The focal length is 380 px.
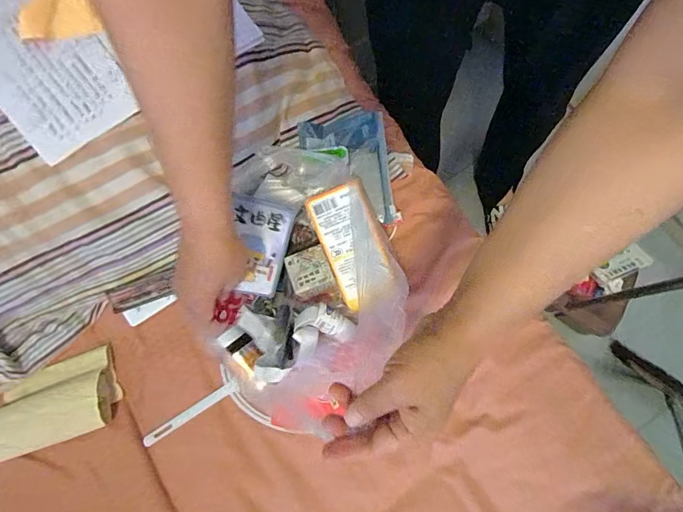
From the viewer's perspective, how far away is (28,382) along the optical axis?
0.540 meters

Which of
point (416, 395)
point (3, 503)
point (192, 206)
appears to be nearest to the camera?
point (416, 395)

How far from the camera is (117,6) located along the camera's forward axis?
25.5 centimetres

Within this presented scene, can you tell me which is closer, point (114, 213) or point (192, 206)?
point (192, 206)

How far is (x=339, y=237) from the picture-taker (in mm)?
495

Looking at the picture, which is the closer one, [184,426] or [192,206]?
[192,206]

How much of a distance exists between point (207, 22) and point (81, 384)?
1.501 feet

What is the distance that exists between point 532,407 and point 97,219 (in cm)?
59.0

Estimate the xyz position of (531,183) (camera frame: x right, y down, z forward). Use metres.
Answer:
(0.134, -0.051, 0.257)

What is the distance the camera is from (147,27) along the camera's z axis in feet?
0.869

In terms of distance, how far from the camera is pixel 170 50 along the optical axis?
27.8cm

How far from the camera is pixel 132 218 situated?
0.510m

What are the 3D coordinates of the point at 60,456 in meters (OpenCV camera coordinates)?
(-0.358, 0.258, 0.532)

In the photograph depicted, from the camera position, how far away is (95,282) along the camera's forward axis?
1.772 feet

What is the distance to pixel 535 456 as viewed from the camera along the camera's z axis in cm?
45.2

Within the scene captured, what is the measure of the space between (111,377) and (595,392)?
63.6cm

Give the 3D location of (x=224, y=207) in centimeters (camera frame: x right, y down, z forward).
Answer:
(-10.3, -4.4, 35.8)

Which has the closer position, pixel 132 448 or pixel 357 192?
pixel 357 192

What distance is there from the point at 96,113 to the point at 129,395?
1.175 ft

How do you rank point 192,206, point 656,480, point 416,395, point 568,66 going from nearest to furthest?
point 416,395
point 192,206
point 656,480
point 568,66

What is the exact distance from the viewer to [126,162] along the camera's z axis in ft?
1.606

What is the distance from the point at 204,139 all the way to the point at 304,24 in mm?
355

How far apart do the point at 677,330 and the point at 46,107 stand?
131.8 cm
